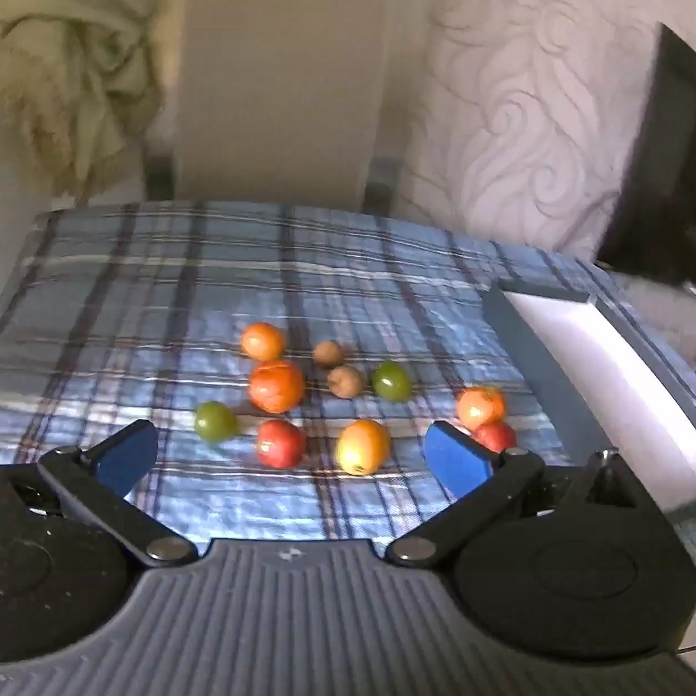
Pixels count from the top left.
Query: Edge to edge, how wide is the red fruit at (279, 441), in millimetres?
Result: I'd put it at 30 mm.
Query: Give an estimate of the distance between the beige cloth at (71, 62) and the red fruit at (279, 441). [millimetres]
Result: Around 467 mm, point to point.
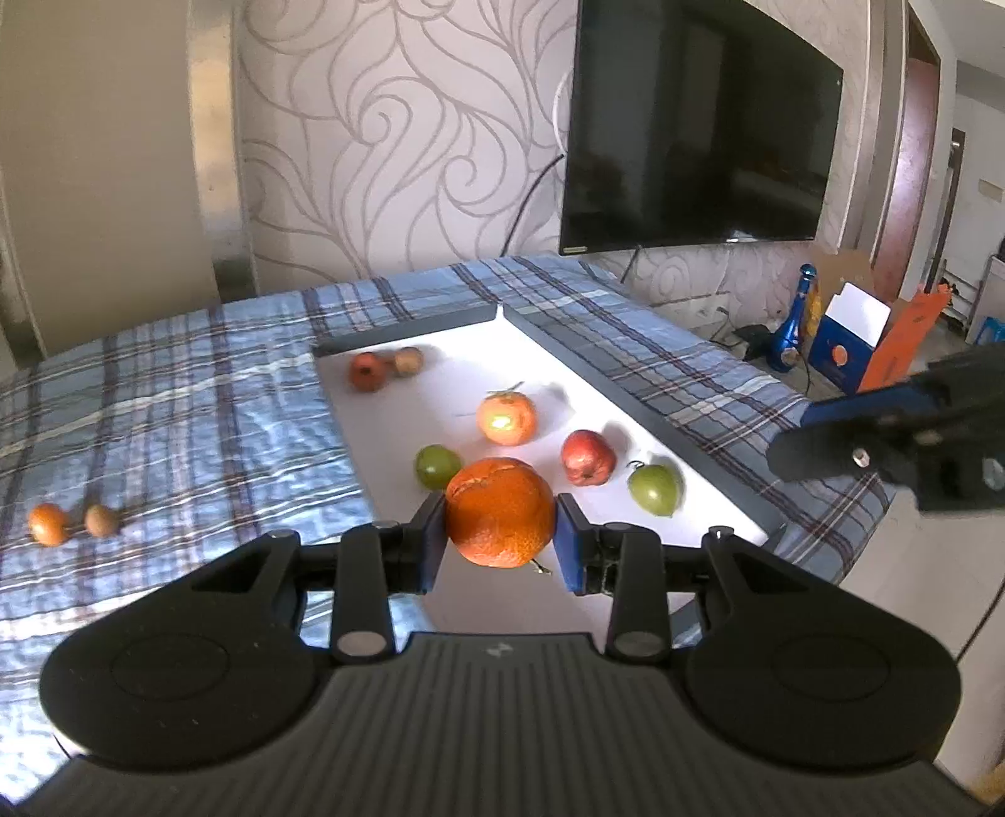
Query: Edge to edge, how wide is the dark red apple at (588, 457), in millimetres?
Result: I'd put it at 33 mm.
Query: Give an estimate of the distance between the TV at (703, 129) and the plaid cloth at (196, 423). [millimetres]
Result: Around 889 mm, point to point.
